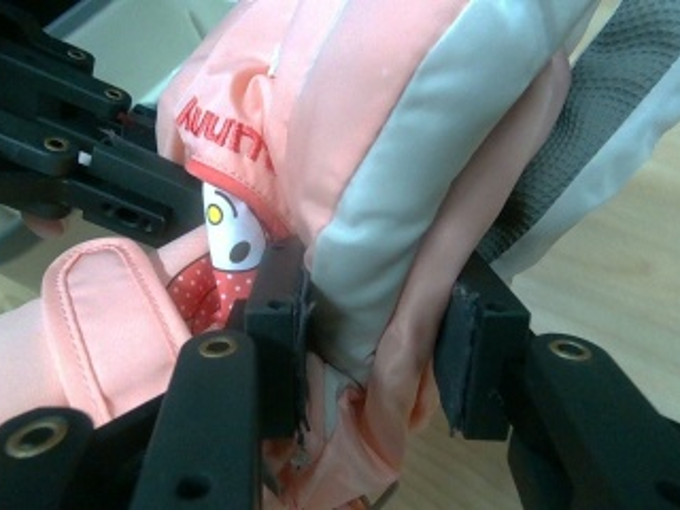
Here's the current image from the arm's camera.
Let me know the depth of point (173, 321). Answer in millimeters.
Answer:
83 mm
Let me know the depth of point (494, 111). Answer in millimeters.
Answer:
66 mm
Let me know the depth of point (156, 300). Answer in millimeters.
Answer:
85 mm
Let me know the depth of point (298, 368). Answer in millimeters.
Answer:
75 mm
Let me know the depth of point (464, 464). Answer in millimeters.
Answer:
191 mm
